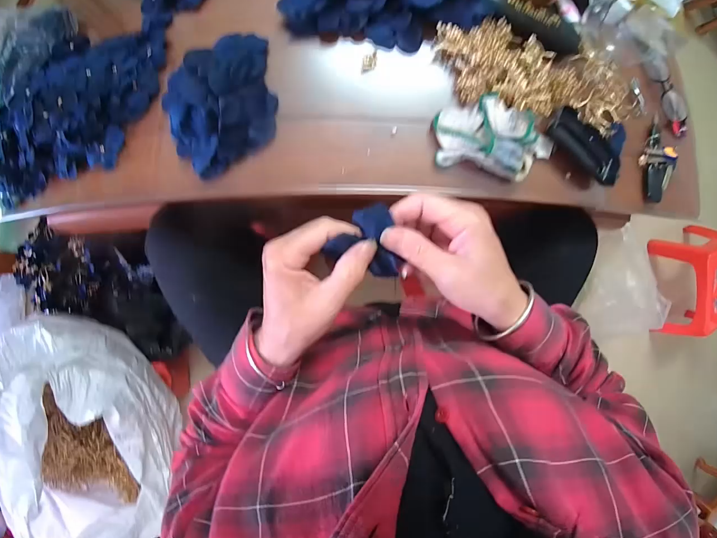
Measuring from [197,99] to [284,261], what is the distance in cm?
18.3

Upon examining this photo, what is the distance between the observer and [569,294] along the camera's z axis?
44.0cm

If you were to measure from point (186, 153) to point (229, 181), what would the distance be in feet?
0.191

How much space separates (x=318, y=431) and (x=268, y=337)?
0.089 m

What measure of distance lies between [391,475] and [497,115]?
0.328 m

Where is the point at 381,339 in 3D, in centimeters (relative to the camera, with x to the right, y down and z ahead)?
(2.2, 6.7, 32.2)

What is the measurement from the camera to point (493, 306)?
0.242m

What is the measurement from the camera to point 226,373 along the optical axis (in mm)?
297

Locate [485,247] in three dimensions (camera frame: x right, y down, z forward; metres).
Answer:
(0.090, -0.015, 0.234)

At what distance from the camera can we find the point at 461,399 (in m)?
0.212

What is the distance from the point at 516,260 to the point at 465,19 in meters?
0.304

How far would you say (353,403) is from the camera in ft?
0.723

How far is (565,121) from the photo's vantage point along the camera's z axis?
1.082ft

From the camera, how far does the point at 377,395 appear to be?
0.220 m

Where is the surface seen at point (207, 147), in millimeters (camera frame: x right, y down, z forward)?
(-149, -117, 298)

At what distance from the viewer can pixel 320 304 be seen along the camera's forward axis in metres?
0.251

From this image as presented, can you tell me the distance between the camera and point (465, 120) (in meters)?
0.320
